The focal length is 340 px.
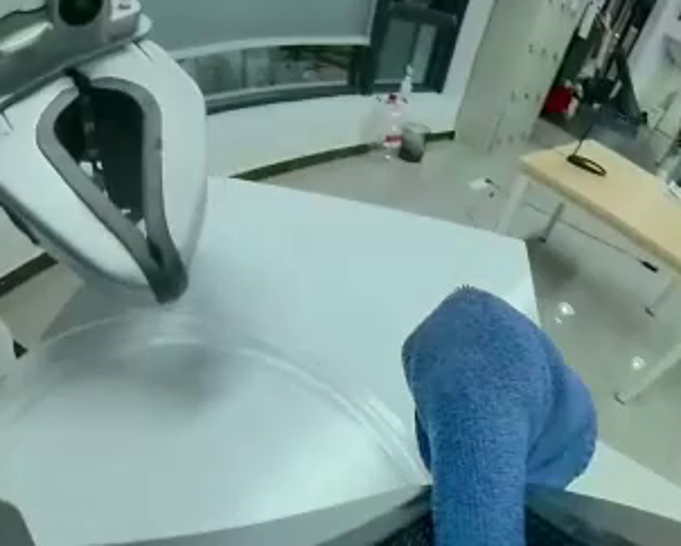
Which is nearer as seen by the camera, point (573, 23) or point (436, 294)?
point (436, 294)

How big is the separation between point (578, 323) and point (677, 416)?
719 millimetres

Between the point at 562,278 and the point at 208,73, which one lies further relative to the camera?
the point at 208,73

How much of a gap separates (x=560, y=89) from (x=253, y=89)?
313.9 centimetres

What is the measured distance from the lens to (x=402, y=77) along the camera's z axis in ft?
9.593

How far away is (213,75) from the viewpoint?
2.098m

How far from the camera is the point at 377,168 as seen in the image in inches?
98.86

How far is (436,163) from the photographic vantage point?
262.5cm

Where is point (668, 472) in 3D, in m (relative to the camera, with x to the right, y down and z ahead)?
(1.282, 0.843, 0.793)

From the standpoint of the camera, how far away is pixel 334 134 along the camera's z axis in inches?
99.07

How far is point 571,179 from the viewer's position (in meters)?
1.026

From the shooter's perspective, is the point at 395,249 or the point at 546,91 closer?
the point at 395,249

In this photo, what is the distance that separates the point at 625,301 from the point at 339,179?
2.036 m

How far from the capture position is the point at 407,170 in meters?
2.503

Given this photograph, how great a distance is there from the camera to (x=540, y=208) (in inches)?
87.00

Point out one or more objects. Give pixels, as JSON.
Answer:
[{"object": "plate", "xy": [197, 427]}, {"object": "cloth", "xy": [488, 427]}]

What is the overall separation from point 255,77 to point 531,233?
2.095m

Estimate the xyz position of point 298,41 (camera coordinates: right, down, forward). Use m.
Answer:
(-0.372, -1.498, 2.182)
